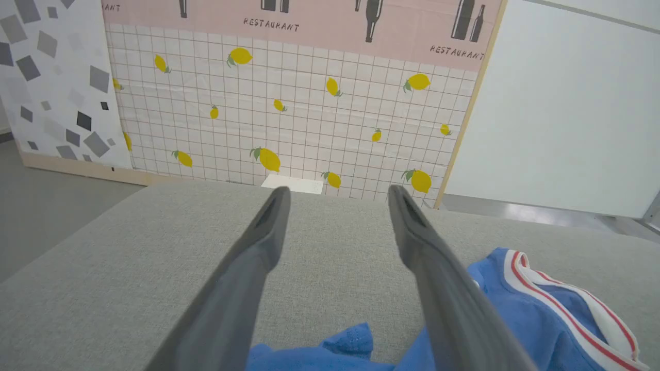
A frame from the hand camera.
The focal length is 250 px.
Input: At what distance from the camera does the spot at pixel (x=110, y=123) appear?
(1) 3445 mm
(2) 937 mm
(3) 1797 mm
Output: 2
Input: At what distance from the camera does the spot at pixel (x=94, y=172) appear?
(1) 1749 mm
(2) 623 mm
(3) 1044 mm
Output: 3
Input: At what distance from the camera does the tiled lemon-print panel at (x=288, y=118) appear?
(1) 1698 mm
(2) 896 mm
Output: 2
